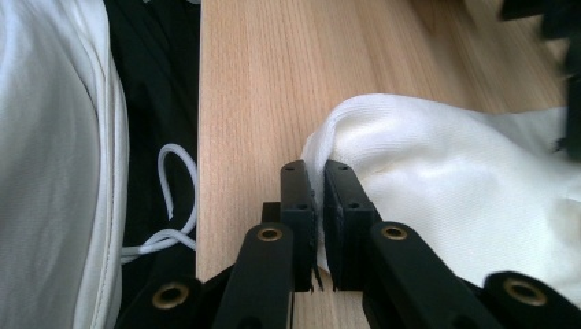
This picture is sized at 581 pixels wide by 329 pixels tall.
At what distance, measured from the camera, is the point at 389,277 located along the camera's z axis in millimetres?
57

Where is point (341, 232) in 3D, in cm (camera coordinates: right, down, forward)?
(1.3, 1.7, 7.3)

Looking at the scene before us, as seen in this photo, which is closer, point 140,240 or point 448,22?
point 140,240

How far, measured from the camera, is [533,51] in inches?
6.75

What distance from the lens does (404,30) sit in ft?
0.533

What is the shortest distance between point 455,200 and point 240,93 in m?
0.094

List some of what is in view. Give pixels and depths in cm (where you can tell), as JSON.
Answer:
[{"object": "white cord", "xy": [193, 188]}, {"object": "sock", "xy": [444, 180], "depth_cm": 10.3}]

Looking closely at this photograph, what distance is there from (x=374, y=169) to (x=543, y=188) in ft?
0.233

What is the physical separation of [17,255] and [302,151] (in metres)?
0.108

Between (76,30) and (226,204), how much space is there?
144mm

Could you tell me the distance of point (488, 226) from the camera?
101 mm

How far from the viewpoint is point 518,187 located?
10.7 cm

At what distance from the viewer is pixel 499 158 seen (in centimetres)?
10.9

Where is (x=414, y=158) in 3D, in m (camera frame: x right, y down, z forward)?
(0.044, -0.002, 0.106)

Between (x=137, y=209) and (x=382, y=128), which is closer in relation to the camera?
(x=382, y=128)

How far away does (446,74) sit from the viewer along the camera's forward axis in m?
0.153

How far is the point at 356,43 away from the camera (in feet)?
0.503

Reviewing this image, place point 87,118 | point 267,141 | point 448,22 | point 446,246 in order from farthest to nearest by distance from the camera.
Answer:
point 448,22 > point 87,118 > point 267,141 > point 446,246
